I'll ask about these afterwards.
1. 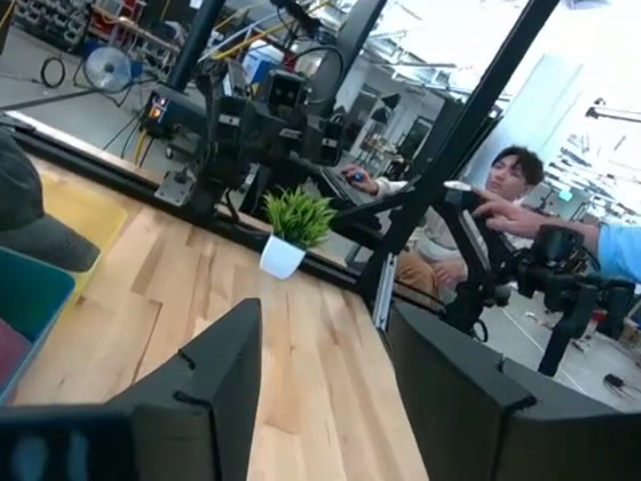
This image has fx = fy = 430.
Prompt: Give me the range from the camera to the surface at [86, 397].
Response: About 32.0 cm.

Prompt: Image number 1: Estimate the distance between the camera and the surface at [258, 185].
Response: About 84.5 cm.

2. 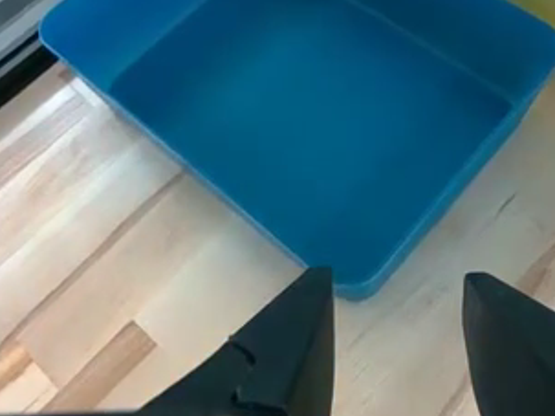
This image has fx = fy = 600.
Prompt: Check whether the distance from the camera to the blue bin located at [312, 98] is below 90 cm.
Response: Yes.

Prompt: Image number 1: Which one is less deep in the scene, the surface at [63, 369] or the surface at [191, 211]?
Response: The surface at [63, 369].

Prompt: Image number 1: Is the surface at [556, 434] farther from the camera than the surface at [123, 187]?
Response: No.

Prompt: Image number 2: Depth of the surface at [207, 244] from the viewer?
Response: About 37.1 cm.

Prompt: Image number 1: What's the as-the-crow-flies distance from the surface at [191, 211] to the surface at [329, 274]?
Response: About 25.6 cm.

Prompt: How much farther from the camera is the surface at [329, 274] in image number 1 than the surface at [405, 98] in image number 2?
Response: 36.7 cm.

